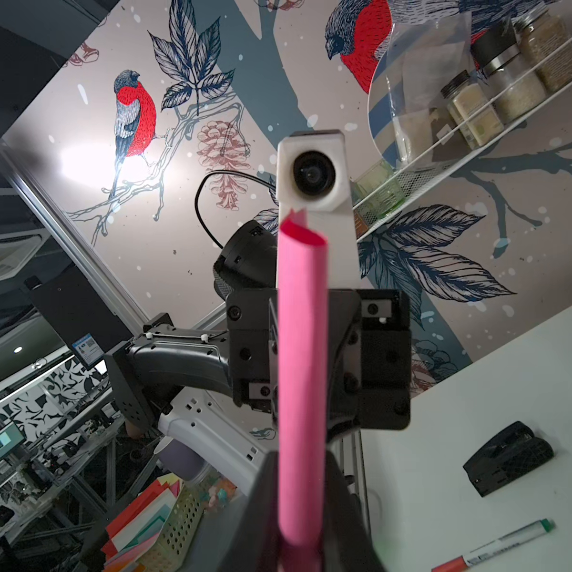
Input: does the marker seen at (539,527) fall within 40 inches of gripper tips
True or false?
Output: True
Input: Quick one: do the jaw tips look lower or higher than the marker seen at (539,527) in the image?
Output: Higher
